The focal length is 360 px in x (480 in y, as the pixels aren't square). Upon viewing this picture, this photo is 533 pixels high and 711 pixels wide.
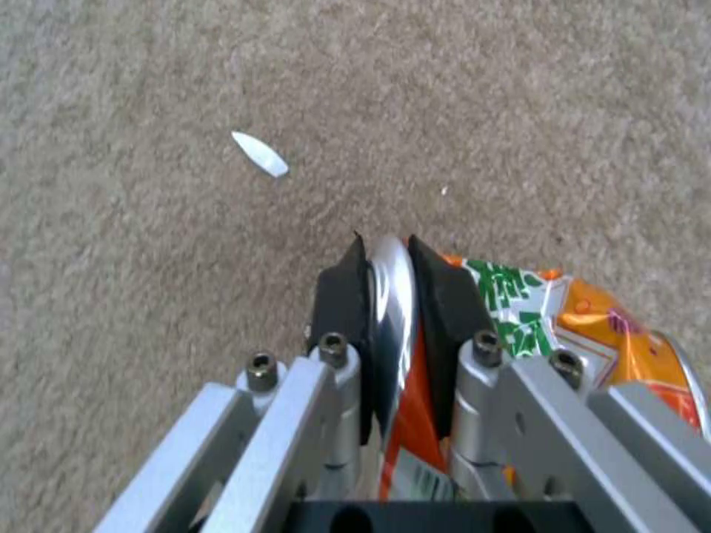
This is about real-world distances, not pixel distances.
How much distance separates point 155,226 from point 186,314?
28 millimetres

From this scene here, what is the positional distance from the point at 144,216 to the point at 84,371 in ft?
0.146

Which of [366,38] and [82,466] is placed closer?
[82,466]

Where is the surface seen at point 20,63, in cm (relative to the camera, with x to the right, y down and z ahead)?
(-13.3, -6.0, 14.3)

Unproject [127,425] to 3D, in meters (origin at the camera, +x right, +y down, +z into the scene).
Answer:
(-0.076, 0.040, 0.119)

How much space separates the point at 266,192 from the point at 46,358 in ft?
0.283

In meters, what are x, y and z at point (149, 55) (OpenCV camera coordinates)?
(-0.083, -0.063, 0.143)

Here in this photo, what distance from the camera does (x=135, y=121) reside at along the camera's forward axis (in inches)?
5.43

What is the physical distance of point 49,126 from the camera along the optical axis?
5.43 inches

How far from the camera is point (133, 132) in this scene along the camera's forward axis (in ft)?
0.450

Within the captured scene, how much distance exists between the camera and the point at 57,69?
14.2 centimetres

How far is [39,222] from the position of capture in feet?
0.431

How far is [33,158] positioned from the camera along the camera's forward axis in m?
0.136

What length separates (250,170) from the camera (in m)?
0.134

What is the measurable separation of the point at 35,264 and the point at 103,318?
0.031m

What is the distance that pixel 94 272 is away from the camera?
12.8 cm

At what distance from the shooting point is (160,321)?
12.5cm

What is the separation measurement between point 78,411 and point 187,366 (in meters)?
0.037

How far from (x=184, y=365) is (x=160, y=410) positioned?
0.013 m
